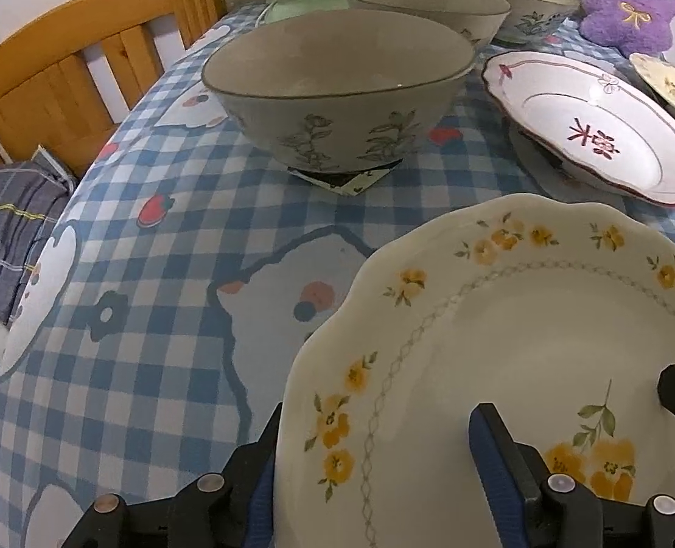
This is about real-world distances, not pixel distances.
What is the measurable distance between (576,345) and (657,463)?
6.4 cm

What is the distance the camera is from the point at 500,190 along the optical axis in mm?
189

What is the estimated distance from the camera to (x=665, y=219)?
173 millimetres

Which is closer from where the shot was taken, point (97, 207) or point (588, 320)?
point (588, 320)

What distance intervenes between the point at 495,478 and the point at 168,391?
0.131 m

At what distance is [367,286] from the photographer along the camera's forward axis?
4.55 inches

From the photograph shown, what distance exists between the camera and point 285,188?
20.0 cm

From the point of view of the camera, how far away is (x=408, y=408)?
0.373ft

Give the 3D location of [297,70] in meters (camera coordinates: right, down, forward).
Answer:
(-0.026, -0.116, 0.191)

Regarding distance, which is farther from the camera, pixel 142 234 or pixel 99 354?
pixel 142 234

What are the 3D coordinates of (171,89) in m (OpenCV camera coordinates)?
(-0.158, -0.174, 0.295)

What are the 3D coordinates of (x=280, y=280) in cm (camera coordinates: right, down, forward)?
(-2.6, 0.3, 16.9)

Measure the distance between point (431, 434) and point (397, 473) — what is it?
0.018m

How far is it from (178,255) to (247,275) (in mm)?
44

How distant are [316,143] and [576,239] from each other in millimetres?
114

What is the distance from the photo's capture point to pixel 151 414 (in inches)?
5.46

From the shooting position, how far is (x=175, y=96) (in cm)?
28.5

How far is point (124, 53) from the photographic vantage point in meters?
0.490

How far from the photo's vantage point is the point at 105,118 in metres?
0.617

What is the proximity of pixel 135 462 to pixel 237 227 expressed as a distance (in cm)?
12.3

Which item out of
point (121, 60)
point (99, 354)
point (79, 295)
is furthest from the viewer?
point (121, 60)

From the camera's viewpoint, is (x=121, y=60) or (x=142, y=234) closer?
(x=142, y=234)

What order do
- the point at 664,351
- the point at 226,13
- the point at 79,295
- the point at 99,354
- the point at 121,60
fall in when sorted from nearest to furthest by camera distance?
the point at 664,351 < the point at 99,354 < the point at 79,295 < the point at 226,13 < the point at 121,60
